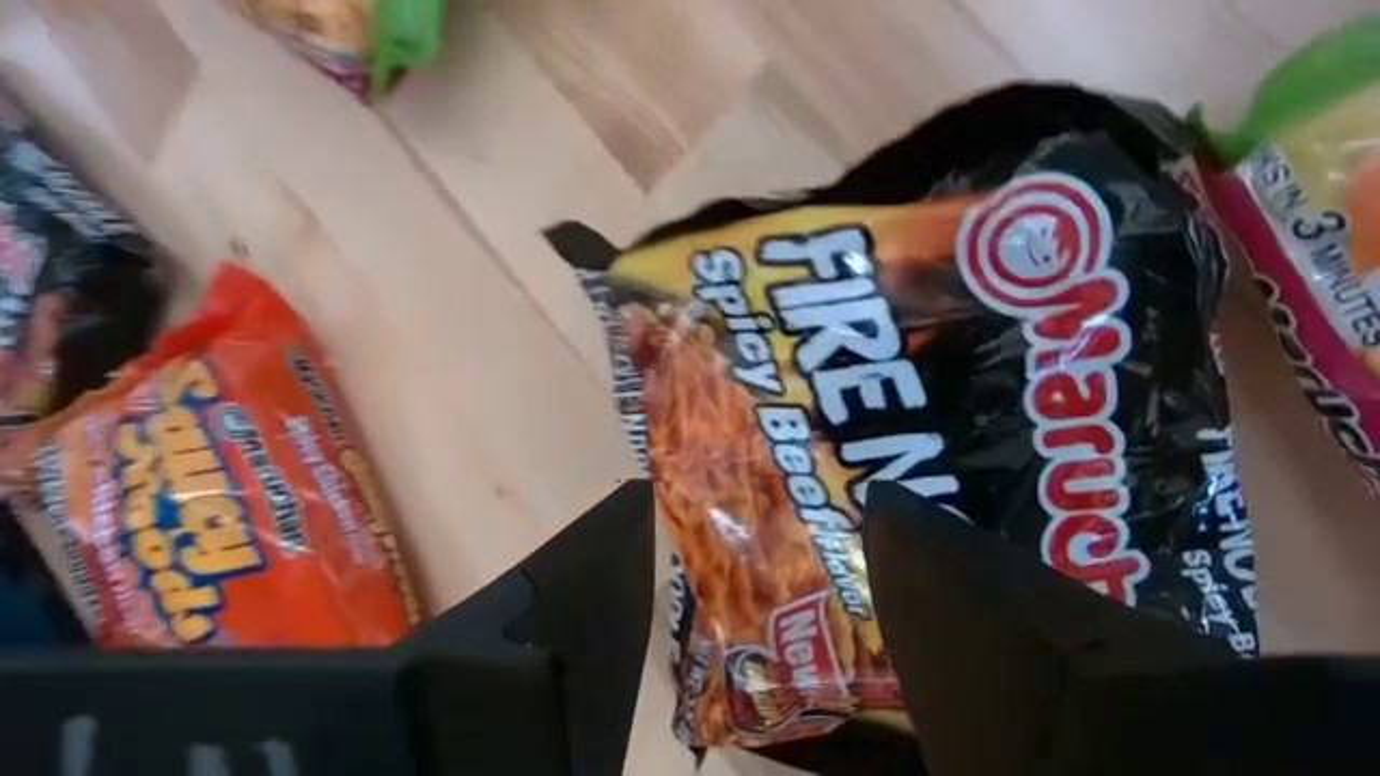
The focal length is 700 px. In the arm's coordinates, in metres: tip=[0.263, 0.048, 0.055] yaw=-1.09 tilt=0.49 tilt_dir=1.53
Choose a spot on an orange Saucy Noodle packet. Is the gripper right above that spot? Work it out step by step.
Orange Saucy Noodle packet: pixel (199, 499)
Going straight down, the gripper lands at: (814, 478)
Error right in the picture ≈ -0.187 m
Error up in the picture ≈ -0.024 m
Picture right, in the arm's axes = (cos(yaw), sin(yaw)) = (cos(-1.09), sin(-1.09)) = (0.462, -0.887)
Picture up, in the arm's axes = (-sin(yaw), cos(yaw)) = (0.887, 0.462)
Move = error right × picture right + error up × picture up = -0.187 × (0.462, -0.887) + (-0.024) × (0.887, 0.462) = (-0.108, 0.155) m
Goal = tip + move = (0.263, 0.048) + (-0.108, 0.155) = (0.155, 0.203) m
Length of the move = √((-0.108)² + 0.155²) = 0.189 m
Lined up (within 0.02 m)? 0.189 ≥ 0.02, so no
